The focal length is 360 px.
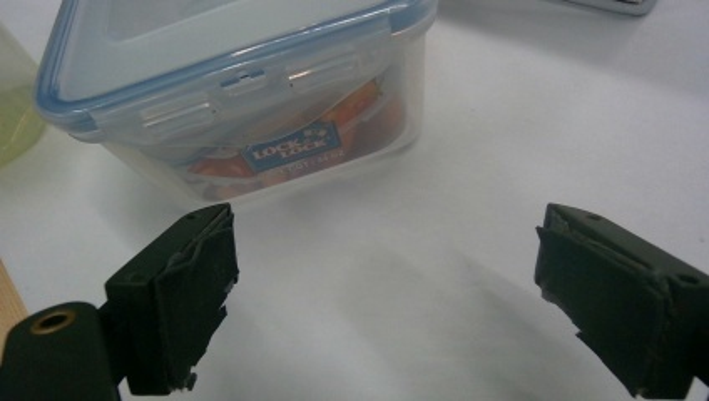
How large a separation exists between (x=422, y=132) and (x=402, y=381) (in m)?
0.102

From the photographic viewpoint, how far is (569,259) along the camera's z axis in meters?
0.079

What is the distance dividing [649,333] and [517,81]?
0.449 ft

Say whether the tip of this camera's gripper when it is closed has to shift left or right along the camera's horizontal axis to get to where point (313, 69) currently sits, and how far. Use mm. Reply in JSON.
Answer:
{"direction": "left", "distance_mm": 21}

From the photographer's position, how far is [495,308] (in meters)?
0.123

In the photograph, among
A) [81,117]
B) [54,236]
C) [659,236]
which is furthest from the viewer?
[54,236]

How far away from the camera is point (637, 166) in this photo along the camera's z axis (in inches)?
5.50

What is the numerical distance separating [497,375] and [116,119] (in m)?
0.134

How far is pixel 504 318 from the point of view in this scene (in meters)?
0.121

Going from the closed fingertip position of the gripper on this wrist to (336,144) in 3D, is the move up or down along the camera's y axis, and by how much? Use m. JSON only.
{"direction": "up", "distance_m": 0.029}

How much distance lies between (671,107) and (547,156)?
56 millimetres

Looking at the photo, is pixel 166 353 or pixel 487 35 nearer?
pixel 166 353

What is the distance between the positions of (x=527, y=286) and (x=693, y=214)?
65mm

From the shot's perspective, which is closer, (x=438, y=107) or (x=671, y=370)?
(x=671, y=370)

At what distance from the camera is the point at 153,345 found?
6.4 cm

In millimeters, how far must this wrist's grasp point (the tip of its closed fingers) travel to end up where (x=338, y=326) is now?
44

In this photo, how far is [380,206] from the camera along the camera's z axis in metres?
0.149

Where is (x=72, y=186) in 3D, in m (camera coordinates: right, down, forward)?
(-0.142, -0.007, 0.183)

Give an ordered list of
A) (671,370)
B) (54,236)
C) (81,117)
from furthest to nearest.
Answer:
(54,236), (81,117), (671,370)

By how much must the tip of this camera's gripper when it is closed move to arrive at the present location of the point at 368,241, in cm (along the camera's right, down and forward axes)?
(-0.3, 1.0, 3.0)

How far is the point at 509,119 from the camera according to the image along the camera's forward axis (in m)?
0.160

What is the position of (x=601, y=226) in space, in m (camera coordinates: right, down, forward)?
(0.053, 0.006, 0.077)

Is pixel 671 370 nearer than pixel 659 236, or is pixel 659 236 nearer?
pixel 671 370

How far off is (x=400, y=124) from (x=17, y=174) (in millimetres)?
204

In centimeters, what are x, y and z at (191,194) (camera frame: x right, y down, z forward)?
(-6.9, -0.2, 15.4)

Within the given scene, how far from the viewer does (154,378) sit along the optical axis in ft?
0.215

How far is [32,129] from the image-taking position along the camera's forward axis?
0.658 ft
